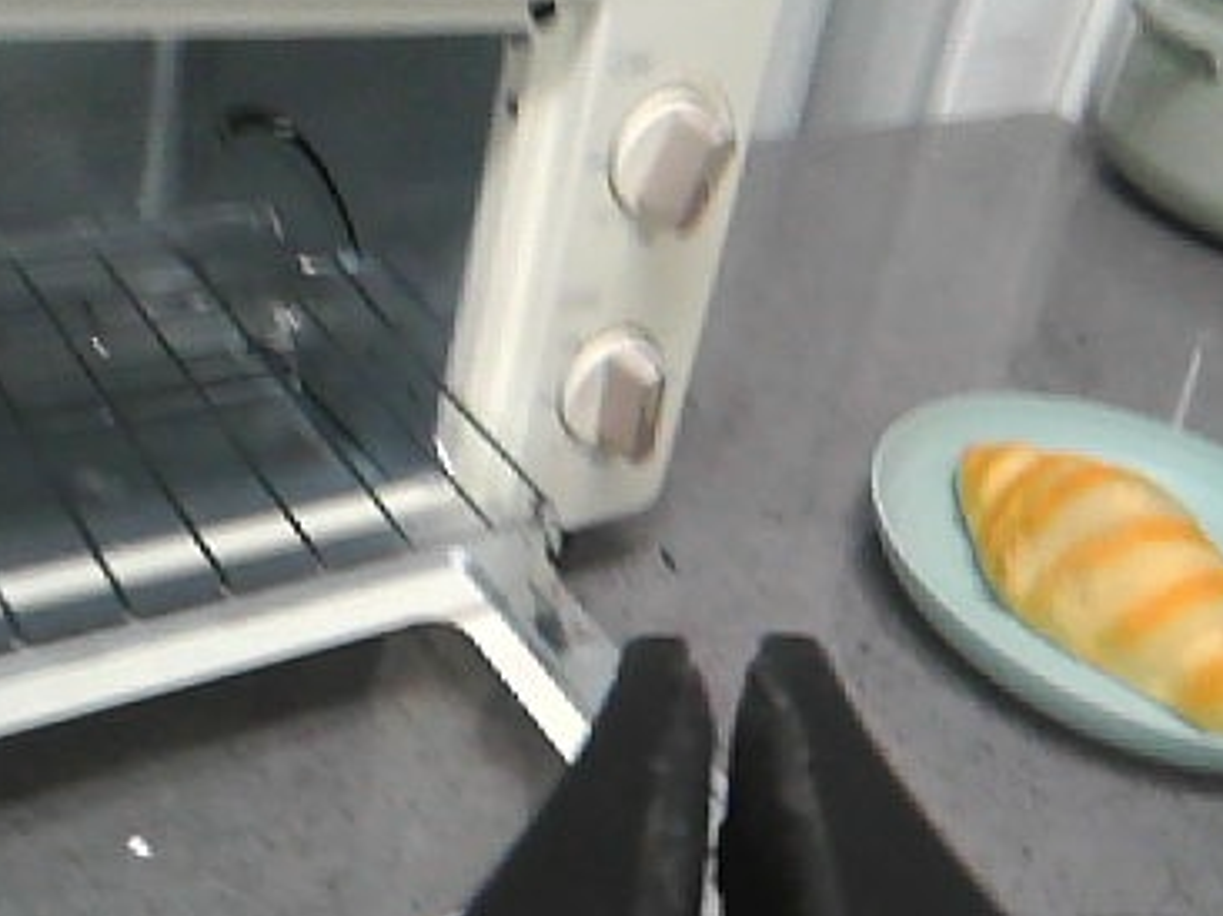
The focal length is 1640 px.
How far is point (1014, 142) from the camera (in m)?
1.027
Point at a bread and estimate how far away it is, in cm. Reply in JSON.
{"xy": [1087, 546], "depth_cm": 55.2}
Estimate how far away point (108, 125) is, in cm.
55.4
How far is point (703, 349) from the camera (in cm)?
69.2
